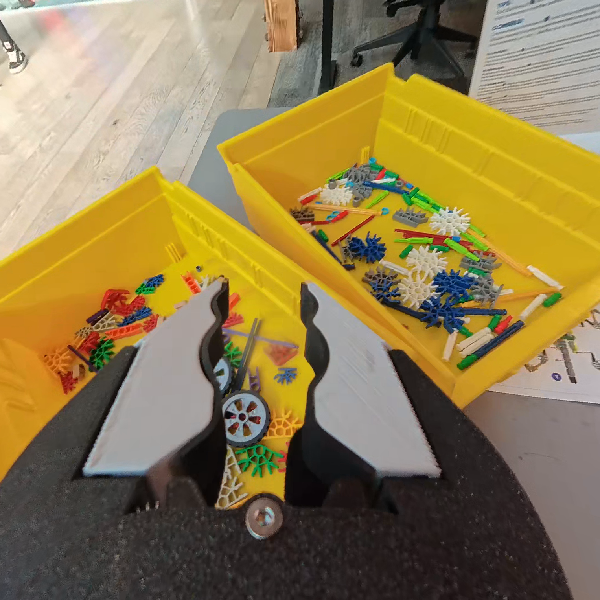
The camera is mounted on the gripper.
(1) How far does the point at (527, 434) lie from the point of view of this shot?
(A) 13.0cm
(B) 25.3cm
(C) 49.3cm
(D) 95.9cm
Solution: (B)
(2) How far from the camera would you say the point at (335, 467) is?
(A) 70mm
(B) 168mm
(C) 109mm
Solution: (A)
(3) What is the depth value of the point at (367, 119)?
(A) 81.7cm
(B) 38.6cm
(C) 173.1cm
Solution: (B)
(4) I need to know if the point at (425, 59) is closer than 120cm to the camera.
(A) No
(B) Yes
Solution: (A)
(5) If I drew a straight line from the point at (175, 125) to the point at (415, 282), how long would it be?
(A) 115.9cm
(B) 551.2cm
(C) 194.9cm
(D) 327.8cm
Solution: (C)
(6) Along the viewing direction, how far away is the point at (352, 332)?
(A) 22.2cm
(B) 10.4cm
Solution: (B)
